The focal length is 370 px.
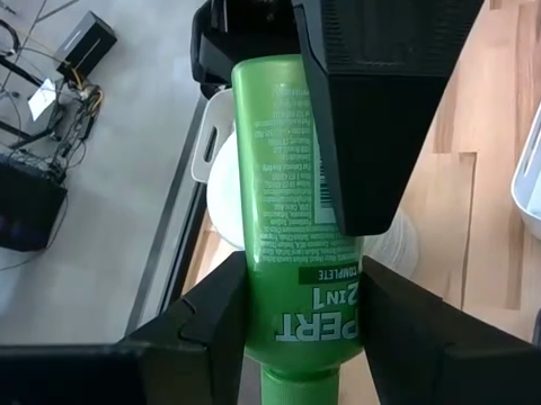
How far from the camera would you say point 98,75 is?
316.9cm

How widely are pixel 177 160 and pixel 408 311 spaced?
2.182 meters

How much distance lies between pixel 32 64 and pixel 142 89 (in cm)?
179.8

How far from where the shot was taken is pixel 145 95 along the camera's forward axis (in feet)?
8.609

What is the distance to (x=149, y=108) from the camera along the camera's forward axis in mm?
2526

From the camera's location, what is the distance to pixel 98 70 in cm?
320.8

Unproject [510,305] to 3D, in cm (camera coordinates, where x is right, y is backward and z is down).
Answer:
(21.0, -31.8, 9.1)

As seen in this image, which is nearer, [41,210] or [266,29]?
[266,29]

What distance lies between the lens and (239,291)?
0.083 metres

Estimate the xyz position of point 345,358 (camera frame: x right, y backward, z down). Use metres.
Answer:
(0.019, -0.091, 0.039)

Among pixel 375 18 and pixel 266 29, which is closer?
pixel 375 18

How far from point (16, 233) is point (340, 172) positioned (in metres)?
2.874

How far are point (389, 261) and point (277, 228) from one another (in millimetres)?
244

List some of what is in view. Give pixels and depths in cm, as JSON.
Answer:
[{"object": "bright green bottle", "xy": [298, 214], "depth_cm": 8.4}]

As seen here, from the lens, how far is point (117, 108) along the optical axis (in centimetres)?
277.6

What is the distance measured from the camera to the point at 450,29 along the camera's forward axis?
2.86 inches

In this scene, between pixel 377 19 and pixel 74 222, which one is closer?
pixel 377 19

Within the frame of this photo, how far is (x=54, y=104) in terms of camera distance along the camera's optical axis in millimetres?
3109
